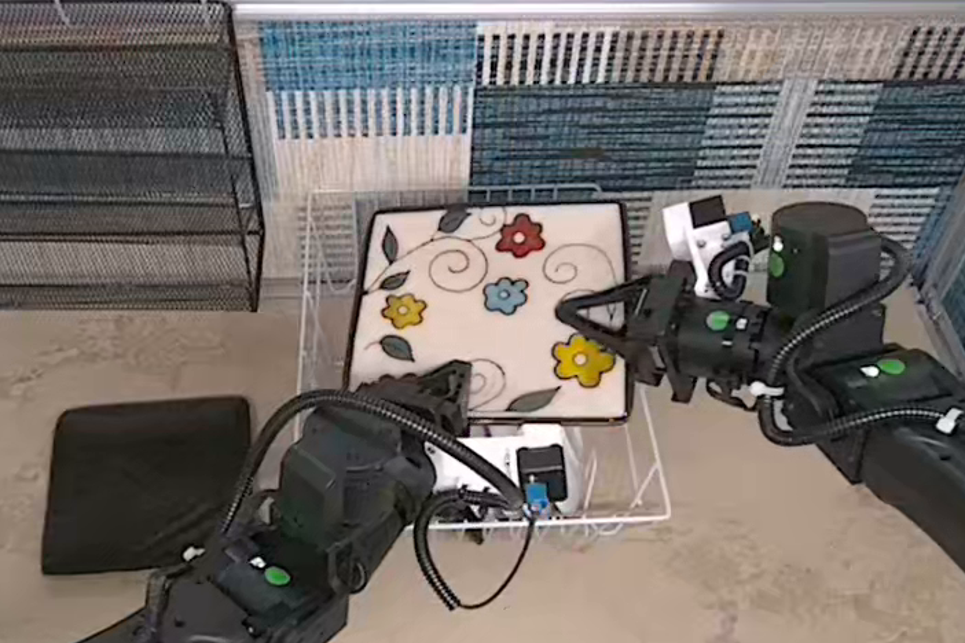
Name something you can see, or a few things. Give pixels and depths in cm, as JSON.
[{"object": "black mesh shelf rack", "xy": [61, 154], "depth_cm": 111.7}]
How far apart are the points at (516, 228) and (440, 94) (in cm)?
29.5
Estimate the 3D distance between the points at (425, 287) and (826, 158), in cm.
57.7
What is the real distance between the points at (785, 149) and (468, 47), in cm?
37.9
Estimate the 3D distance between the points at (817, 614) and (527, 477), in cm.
44.7
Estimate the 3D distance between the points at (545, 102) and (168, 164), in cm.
40.8
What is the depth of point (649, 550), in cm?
100.7
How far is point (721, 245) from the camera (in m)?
0.77
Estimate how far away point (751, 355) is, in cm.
70.0
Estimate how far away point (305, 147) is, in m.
1.12
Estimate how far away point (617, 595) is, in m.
1.00
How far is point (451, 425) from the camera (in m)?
0.71
